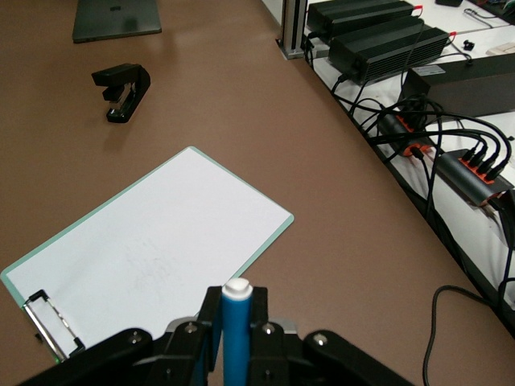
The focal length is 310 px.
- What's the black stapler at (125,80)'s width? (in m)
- I'd estimate 0.081 m.
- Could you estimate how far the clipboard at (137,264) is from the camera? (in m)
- Its depth is about 0.385 m.
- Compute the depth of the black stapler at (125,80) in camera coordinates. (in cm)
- It's about 55.2 cm away.
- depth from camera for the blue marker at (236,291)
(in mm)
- The depth is 143 mm.
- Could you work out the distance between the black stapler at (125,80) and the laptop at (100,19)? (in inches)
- Around 16.1 in, point to point.
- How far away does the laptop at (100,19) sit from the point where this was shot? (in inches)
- Its depth is about 32.0 in.
